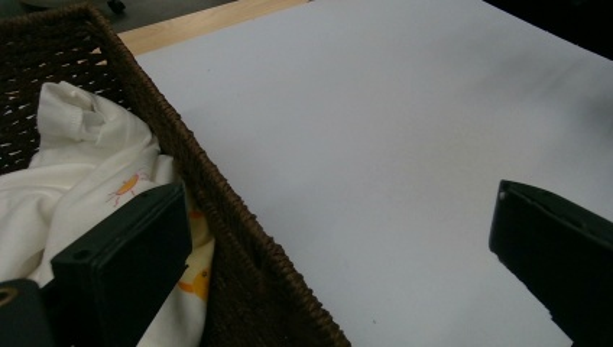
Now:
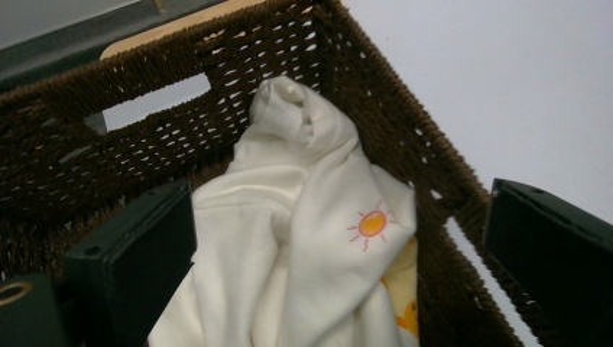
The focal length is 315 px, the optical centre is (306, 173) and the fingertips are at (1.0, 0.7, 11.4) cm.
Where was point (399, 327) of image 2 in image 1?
[183, 291]
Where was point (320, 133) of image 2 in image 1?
[107, 131]
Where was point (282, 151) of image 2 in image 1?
[77, 153]
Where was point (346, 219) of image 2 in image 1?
[109, 188]
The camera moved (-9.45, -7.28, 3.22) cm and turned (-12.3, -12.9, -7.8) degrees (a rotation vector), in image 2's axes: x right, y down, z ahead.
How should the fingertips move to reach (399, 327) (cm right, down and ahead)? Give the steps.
Match in image 1: (183, 291)
Lens distortion: small
Without the rotation = (183, 291) rotated by (12.3, 12.9, 7.8) degrees = (254, 203)
Disparity in x = 254 - 399 = -145 px
Pixels from centre = 254 - 306 = -52 px
Depth = (focal length * move right - pixels from centre * move ahead) / disparity = (315 * (-9.45) - (-52) * 3.22) / (-145) = (-2976.75 - (-167.44)) / (-145) = -2809.31 / (-145) = 19.4 cm
Right of the camera = (x - centre x) * depth / focal length = (399 - 306) * 19.4 / 315 = 5.7 cm
Down from the camera = (y - centre y) * depth / focal length = (327 - 173) * 19.4 / 315 = 9.5 cm
From the fingertips = (right, down, depth) - fingertips = (5.7, 9.5, 19.4) - (1.0, 0.7, 11.4) = (4.7, 8.8, 8.0) cm
Would closing now pinch that exact spot? no
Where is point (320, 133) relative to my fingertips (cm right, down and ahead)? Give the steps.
Match in image 1: (107, 131)
Lens distortion: small
Without the rotation = (107, 131) rotated by (12.3, 12.9, 7.8) degrees = (198, 46)
Disparity in x = 198 - 320 = -122 px
Pixels from centre = 198 - 306 = -108 px
Depth = (focal length * move right - pixels from centre * move ahead) / disparity = (315 * (-9.45) - (-108) * 3.22) / (-122) = (-2976.75 - (-347.76)) / (-122) = -2628.99 / (-122) = 21.5 cm
Right of the camera = (x - centre x) * depth / focal length = (320 - 306) * 21.5 / 315 = 1.0 cm
Down from the camera = (y - centre y) * depth / focal length = (133 - 173) * 21.5 / 315 = -2.7 cm
From the fingertips = (right, down, depth) - fingertips = (1.0, -2.7, 21.5) - (1.0, 0.7, 11.4) = (0.0, -3.4, 10.1) cm
Would closing now pinch that exact spot? no
